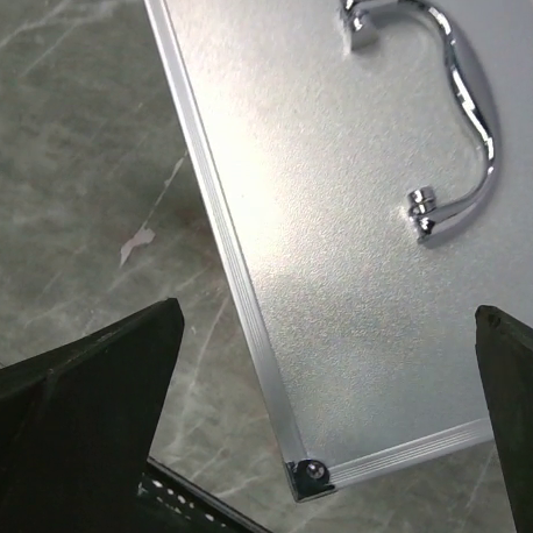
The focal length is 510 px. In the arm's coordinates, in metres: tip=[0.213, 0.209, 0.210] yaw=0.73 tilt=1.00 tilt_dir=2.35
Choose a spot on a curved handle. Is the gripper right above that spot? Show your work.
Curved handle: pixel (369, 0)
Where the gripper would land: (336, 314)
Error right in the image ≈ 0.014 m
Error up in the image ≈ 0.119 m
Image right, in the arm's axes = (cos(yaw), sin(yaw)) = (cos(0.73), sin(0.73)) = (0.745, 0.667)
Image up, in the arm's axes = (-sin(yaw), cos(yaw)) = (-0.667, 0.745)
Move = error right × image right + error up × image up = 0.014 × (0.745, 0.667) + 0.119 × (-0.667, 0.745) = (-0.069, 0.098) m
Target = tip + move = (0.213, 0.209) + (-0.069, 0.098) = (0.144, 0.307) m
Length of the move = √((-0.069)² + 0.098²) = 0.120 m
Lined up (within 0.02 m)? 0.120 ≥ 0.02, so no
